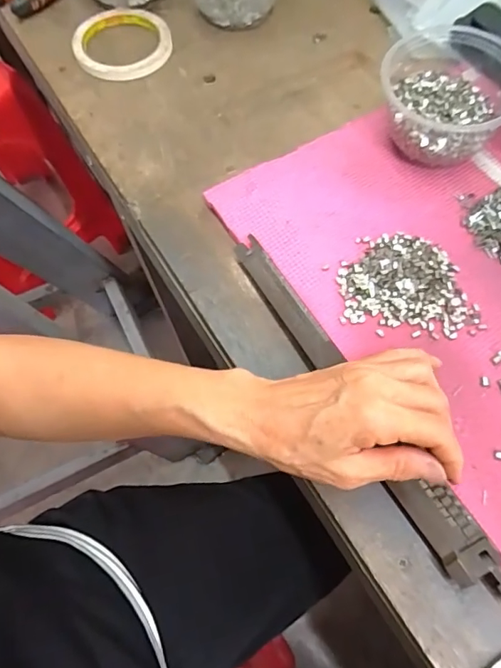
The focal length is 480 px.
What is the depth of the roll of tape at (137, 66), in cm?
49.4
